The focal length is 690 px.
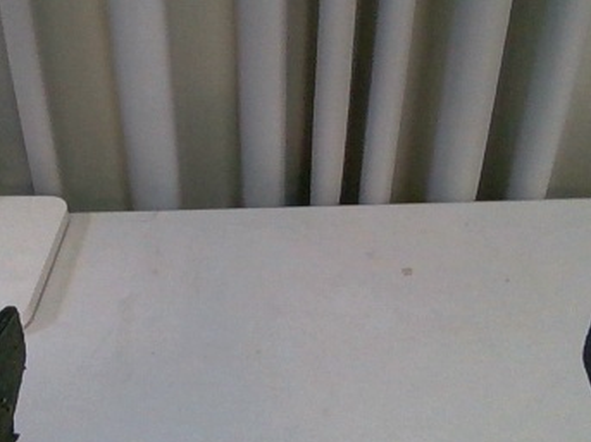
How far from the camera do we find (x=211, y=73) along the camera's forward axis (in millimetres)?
592

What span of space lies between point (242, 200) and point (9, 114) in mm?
232

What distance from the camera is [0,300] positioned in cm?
46.5

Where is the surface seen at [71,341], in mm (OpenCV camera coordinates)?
(-152, 82, 460)

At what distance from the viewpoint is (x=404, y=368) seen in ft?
1.485

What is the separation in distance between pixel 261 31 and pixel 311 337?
249 mm

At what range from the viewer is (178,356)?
1.483 ft

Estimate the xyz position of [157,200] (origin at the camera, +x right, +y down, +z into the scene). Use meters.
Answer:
(-0.129, -0.019, 0.634)

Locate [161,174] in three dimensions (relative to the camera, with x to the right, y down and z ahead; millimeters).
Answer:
(-123, -43, 618)

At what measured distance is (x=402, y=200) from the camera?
2.158 feet

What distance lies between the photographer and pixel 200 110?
61.1 cm

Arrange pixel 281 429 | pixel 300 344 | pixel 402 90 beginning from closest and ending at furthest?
pixel 281 429 → pixel 300 344 → pixel 402 90

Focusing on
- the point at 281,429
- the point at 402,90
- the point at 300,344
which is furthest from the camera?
the point at 402,90

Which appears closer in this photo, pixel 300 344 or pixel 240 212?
pixel 300 344

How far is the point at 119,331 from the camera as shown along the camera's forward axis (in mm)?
469

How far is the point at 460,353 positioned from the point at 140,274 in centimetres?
23.7

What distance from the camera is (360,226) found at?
584 mm

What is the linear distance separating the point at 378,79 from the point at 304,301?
20.1cm

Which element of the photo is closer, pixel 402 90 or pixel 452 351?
pixel 452 351

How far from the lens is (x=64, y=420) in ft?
1.334

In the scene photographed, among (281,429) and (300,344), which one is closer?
(281,429)

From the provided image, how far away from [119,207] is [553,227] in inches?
15.43

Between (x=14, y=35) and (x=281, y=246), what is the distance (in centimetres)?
28.0
